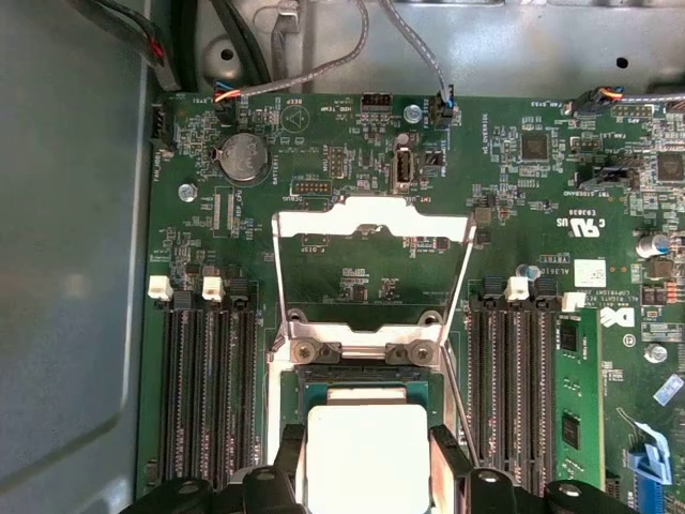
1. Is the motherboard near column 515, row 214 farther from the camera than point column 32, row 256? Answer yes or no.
Yes.
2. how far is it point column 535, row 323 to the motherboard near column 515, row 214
The distance separating point column 535, row 323 and the motherboard near column 515, row 214 is roughly 46 mm.
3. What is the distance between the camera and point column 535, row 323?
Along the camera's viewing axis, point column 535, row 323 is 168 mm out.
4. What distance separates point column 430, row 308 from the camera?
Point column 430, row 308 sits 174 mm from the camera.
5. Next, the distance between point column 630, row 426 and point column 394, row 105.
Point column 630, row 426 and point column 394, row 105 are 165 mm apart.
